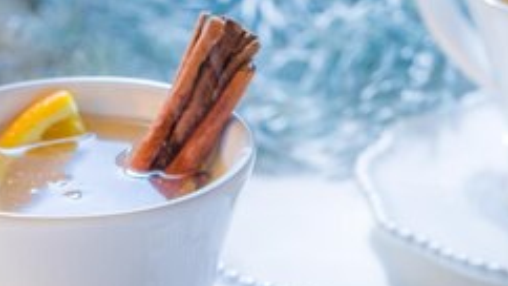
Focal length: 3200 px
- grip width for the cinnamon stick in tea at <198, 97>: 18 millimeters
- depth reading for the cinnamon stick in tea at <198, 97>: 863 millimeters
